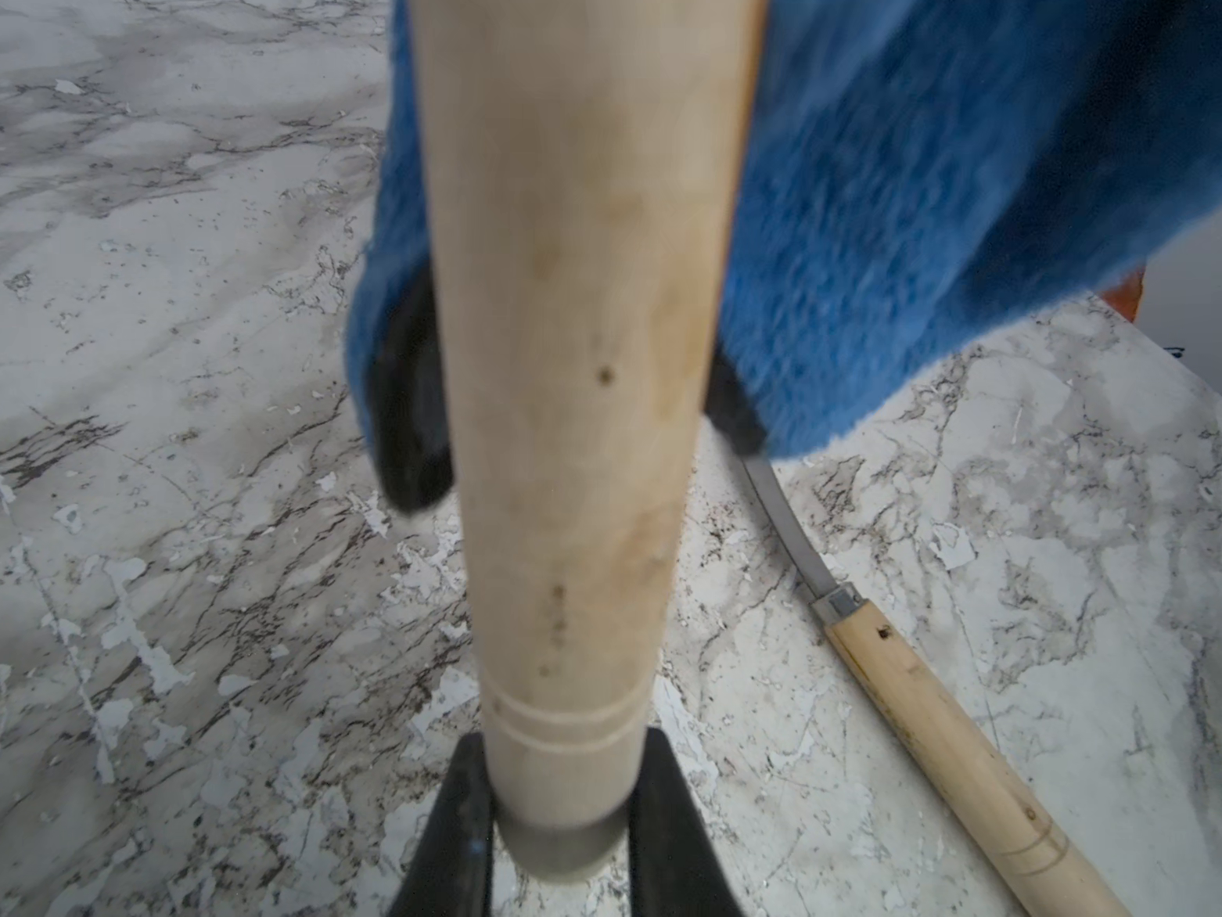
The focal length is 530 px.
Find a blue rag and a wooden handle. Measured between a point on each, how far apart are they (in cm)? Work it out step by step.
Blue rag: pixel (997, 132), depth ≈ 5.2 cm
Wooden handle: pixel (1033, 853), depth ≈ 16.4 cm
Gap across the image ≈ 18.2 cm
Depth gap = 16.4 - 5.2 = 11.2 cm
Total distance = √(gap across the image² + depth gap²) = √(18.2² + 11.2²) = 21.4 cm
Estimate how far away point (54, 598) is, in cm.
15.4
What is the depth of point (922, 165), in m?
0.053
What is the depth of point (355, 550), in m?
0.180
